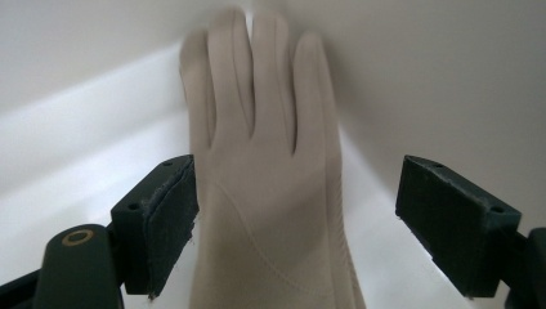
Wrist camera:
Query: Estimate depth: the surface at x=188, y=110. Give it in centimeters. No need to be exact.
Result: 18 centimeters
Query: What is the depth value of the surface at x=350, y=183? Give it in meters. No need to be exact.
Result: 0.18 meters
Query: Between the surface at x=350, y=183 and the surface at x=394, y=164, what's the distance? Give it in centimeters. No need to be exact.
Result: 3 centimeters
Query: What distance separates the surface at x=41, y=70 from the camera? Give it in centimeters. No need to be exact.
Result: 16 centimeters
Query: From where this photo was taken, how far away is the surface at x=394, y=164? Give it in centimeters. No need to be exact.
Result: 18 centimeters
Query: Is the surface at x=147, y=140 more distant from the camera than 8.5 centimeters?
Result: yes
